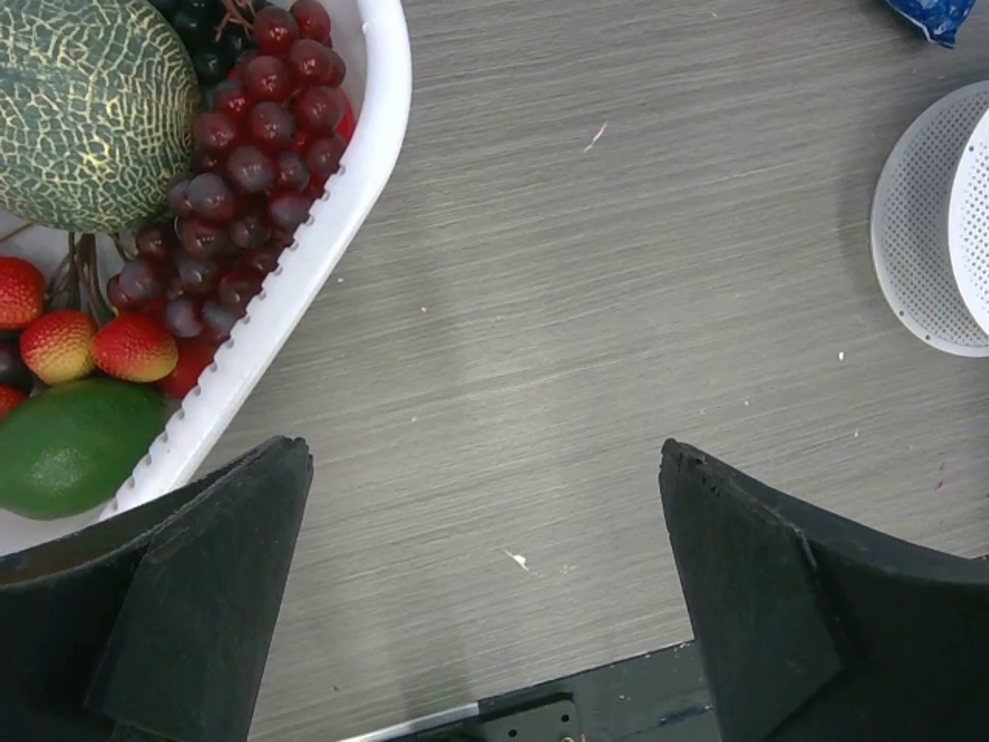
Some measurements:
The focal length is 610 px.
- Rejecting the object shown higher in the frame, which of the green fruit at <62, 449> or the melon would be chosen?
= the green fruit
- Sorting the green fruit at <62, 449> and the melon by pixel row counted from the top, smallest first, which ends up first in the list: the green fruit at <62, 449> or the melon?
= the melon
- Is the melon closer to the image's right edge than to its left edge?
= no
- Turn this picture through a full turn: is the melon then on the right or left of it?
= left
